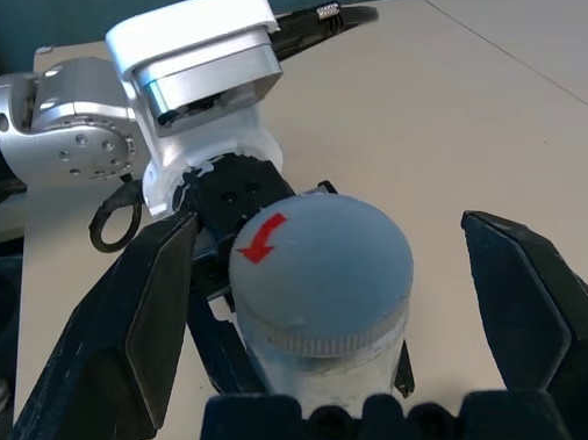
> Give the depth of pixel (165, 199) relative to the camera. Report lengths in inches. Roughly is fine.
8 in
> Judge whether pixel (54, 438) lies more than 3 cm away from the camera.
yes
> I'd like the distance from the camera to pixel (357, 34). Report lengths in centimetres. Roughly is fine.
69 cm
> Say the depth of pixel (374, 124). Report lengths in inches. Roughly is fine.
20 in
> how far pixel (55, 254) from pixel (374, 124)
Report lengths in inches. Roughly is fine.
13 in
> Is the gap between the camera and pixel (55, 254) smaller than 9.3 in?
no
